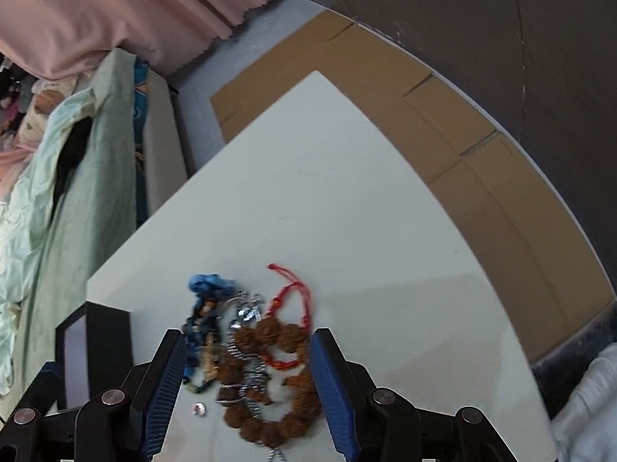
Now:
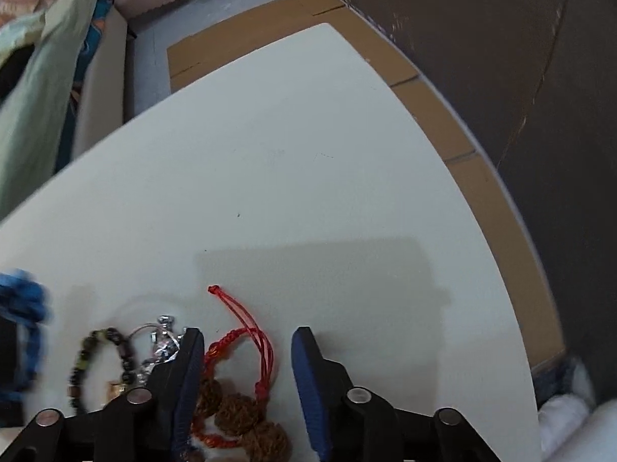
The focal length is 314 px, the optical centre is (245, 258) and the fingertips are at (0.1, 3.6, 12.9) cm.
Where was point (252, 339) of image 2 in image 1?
[298, 289]
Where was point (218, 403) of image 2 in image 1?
[279, 332]
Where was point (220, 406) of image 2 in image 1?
[280, 332]
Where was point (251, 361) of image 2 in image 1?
[298, 303]
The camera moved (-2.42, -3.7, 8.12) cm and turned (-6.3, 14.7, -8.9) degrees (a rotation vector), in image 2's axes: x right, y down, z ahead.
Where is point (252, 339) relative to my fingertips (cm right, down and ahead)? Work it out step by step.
Match in image 1: (298, 289)
Lens distortion: small
With the camera's turn undone = (298, 289) rotated by (6.3, -14.7, 8.9) degrees = (214, 256)
Shift in y = 256 − 339 = -83 px
Pixels from centre = 256 − 258 = -2 px
Depth = (focal length × move down − pixels from centre × move ahead) ÷ shift = (314 × (-3.7) − (-2) × 8.12) ÷ (-83) = (-1161.8 − (-16.24)) ÷ (-83) = -1145.56 ÷ (-83) = 13.8 cm
Right of the camera = (x − centre x) × depth ÷ focal length = (252 − 245) × 13.8 ÷ 314 = 0.3 cm
Down from the camera = (y − centre y) × depth ÷ focal length = (339 − 258) × 13.8 ÷ 314 = 3.6 cm
Offset = (right, down, depth) − fingertips = (0.3, 3.6, 13.8) − (0.1, 3.6, 12.9) = (0.2, 0.0, 0.9) cm
Between the fingers? maybe
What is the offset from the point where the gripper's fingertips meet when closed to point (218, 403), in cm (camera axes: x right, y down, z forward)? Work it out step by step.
Match in image 1: (279, 332)
Lens distortion: too large to triangulate
Depth ≈ 12.3 cm
Right of the camera ≈ -1.2 cm
Down from the camera ≈ 6.2 cm
Offset = (right, down, depth) − fingertips = (-1.2, 6.2, 12.3) − (0.1, 3.6, 12.9) = (-1.3, 2.6, -0.6) cm
Between the fingers? no
